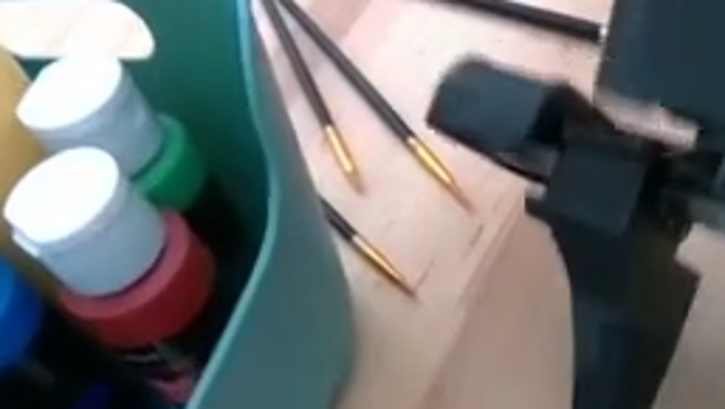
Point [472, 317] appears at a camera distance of 28 cm.
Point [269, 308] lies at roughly 22 cm from the camera.
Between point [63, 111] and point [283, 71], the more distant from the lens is point [283, 71].
